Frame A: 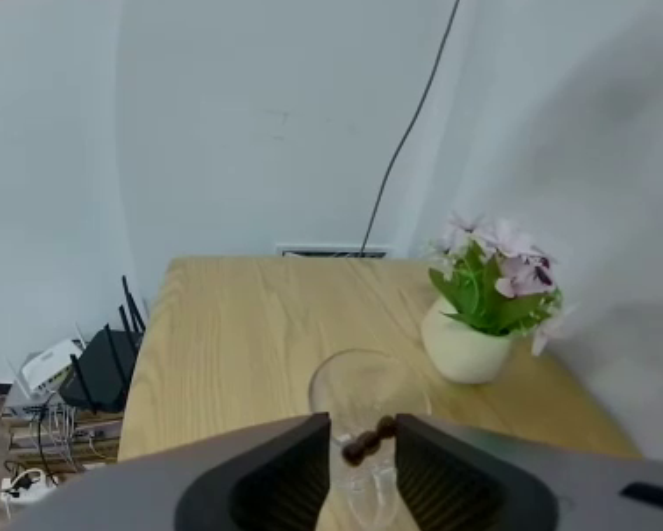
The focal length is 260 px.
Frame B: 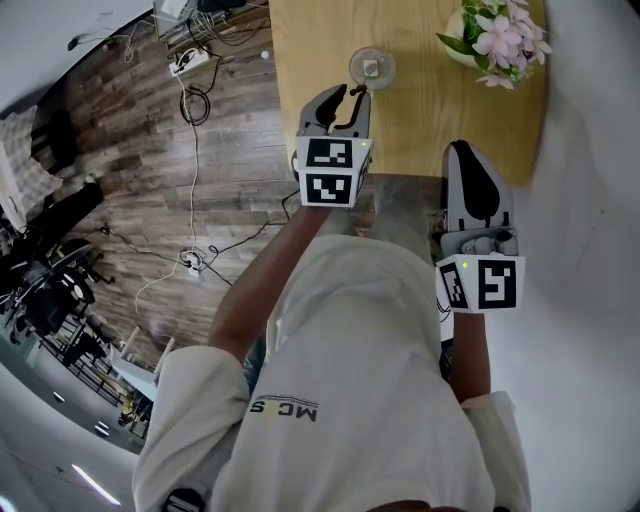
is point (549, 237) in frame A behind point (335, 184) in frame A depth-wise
no

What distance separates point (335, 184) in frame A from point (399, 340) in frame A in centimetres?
approx. 38.1 centimetres

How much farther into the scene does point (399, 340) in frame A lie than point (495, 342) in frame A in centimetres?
approx. 8.7 centimetres

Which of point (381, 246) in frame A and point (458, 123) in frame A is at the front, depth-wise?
point (458, 123) in frame A

